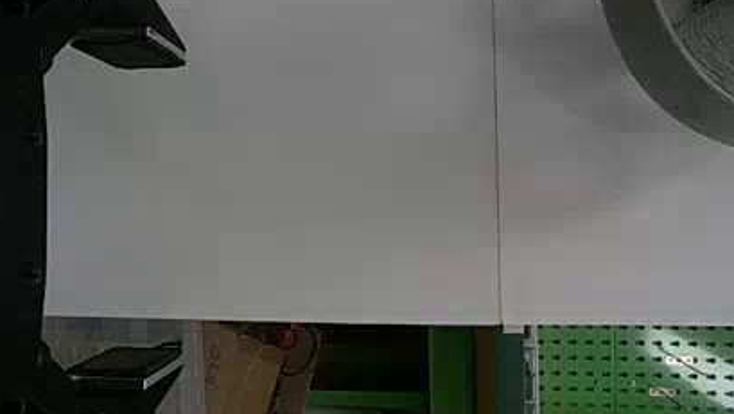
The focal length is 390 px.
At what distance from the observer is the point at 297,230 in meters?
0.400

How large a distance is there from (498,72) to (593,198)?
151 millimetres

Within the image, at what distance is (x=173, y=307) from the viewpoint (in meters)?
0.418

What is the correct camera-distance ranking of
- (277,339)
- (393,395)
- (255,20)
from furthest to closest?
(393,395), (277,339), (255,20)

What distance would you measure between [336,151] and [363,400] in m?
0.937

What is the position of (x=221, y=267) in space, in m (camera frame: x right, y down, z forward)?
(-0.154, 0.065, 0.410)

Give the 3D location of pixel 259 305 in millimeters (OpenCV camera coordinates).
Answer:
(-112, 103, 404)

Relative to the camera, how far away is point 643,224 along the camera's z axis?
1.172 ft

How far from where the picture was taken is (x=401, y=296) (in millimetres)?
386

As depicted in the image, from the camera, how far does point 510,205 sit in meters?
0.373

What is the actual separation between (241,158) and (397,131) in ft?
0.541

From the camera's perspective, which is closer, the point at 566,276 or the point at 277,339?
the point at 566,276

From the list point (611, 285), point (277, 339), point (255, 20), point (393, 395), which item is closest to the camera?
point (611, 285)

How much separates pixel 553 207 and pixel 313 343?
26.25 inches

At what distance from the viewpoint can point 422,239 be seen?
1.260ft

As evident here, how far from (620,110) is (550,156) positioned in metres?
0.077

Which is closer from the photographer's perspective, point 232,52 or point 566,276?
point 566,276

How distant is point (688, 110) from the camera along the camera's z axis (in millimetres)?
258

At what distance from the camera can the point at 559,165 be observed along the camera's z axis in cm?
36.7

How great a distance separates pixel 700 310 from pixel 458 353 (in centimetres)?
25.8

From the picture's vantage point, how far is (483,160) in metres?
0.377

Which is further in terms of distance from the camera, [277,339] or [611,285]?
[277,339]

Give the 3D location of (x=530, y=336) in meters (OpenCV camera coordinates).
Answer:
(0.449, 0.356, 1.056)
